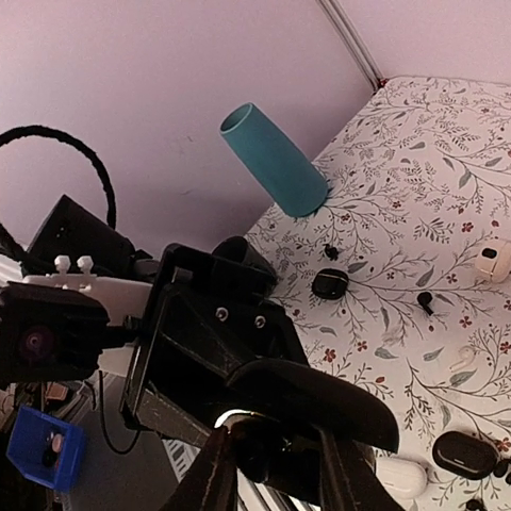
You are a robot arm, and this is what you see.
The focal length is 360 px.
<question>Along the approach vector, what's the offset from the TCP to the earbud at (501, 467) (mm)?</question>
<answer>78 mm</answer>
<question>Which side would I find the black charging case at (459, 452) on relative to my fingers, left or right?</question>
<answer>right</answer>
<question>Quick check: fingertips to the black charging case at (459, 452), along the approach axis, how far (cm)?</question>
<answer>10.6 cm</answer>
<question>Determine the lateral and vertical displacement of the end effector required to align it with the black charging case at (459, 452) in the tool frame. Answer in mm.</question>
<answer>right by 174 mm, down by 199 mm</answer>
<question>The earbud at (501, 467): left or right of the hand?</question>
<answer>right</answer>
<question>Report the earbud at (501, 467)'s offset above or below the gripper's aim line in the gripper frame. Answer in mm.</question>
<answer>down by 199 mm</answer>
